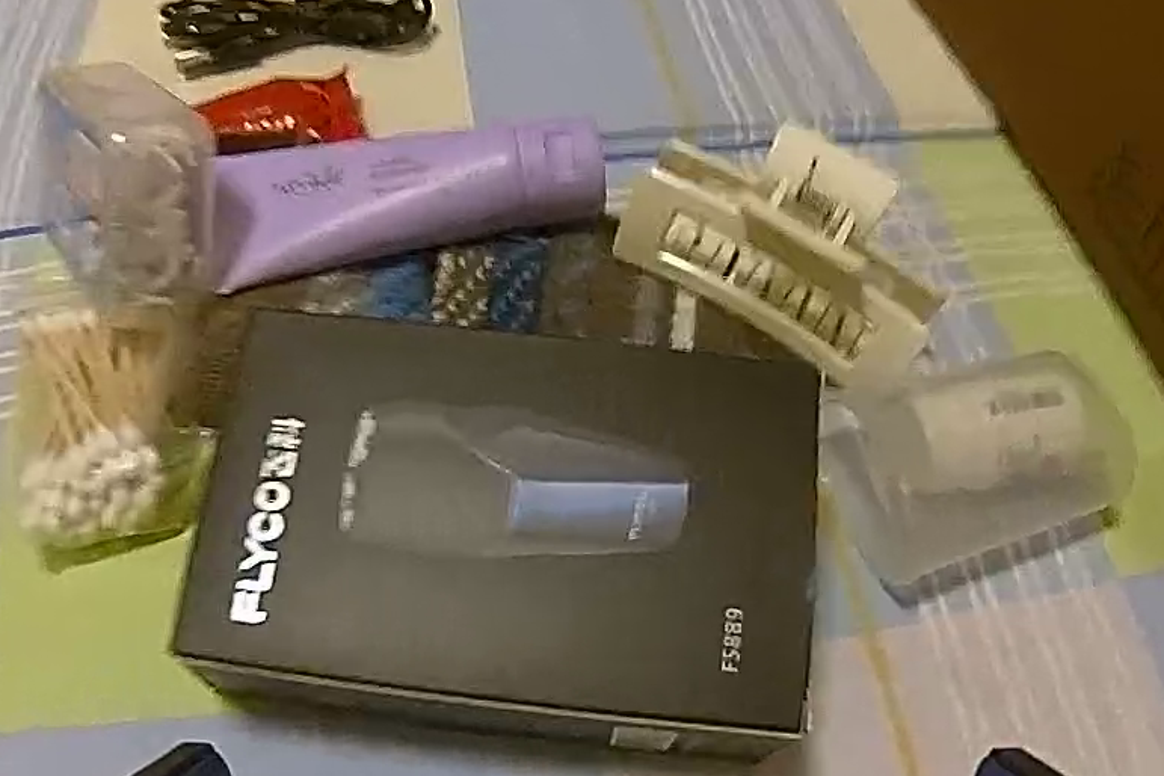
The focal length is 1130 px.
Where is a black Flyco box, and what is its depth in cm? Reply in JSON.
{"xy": [494, 530], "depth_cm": 21.6}
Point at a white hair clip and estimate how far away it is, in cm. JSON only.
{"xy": [770, 245], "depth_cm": 27.5}
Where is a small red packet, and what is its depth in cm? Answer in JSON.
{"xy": [284, 107], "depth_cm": 31.7}
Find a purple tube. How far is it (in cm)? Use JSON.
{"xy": [293, 210], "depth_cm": 28.6}
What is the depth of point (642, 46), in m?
0.38
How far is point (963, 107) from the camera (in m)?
0.37
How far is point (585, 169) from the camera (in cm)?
29.0
